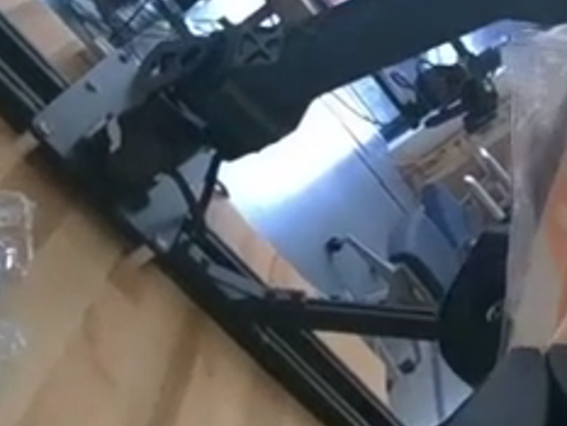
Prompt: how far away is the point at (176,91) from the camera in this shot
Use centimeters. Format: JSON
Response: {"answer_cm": 58.7}

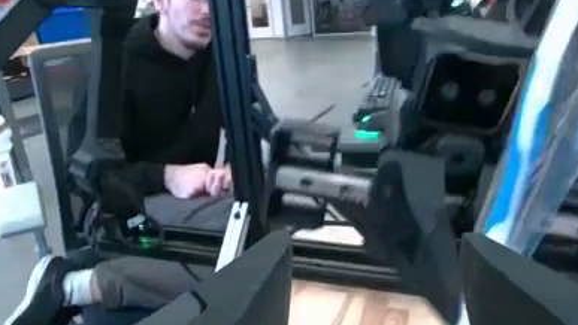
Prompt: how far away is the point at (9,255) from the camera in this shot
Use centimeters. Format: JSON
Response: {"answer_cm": 239.0}

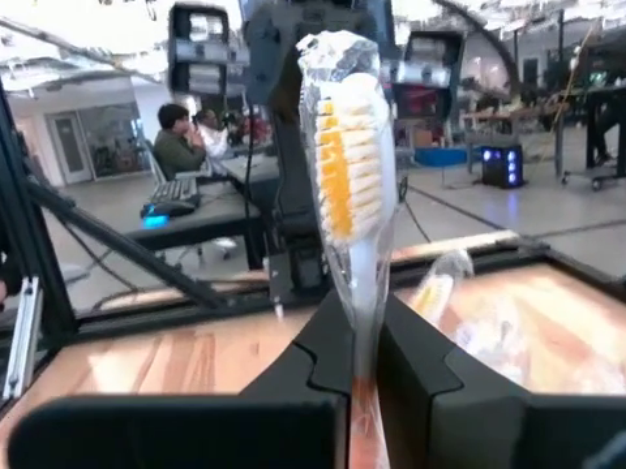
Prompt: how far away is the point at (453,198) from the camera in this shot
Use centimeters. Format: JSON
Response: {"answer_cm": 454.9}

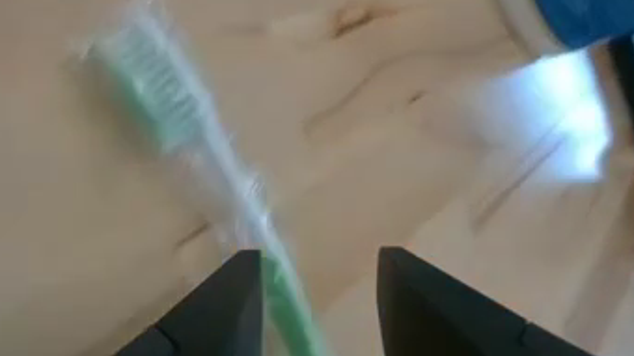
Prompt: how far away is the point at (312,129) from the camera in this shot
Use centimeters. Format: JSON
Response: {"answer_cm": 19.6}

